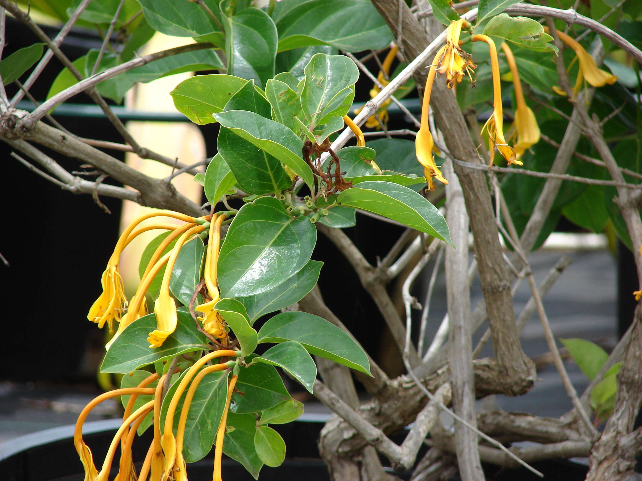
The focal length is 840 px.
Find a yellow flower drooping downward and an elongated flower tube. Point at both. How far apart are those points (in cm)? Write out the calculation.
Yellow flower drooping downward: at (496, 111), depth ≈ 61.8 cm
Elongated flower tube: at (425, 131), depth ≈ 61.7 cm
Offset in the image plane ≈ 5.5 cm
Depth offset = 61.8 − 61.7 = 0.1 cm
Total distance = √(offset in the image plane² + depth offset²) = √(5.5² + 0.1²) = 5.5 cm
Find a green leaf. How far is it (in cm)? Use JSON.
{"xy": [397, 206], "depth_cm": 60.4}
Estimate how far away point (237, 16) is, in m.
0.851
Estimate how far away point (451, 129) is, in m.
0.838
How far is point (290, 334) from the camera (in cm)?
69.2
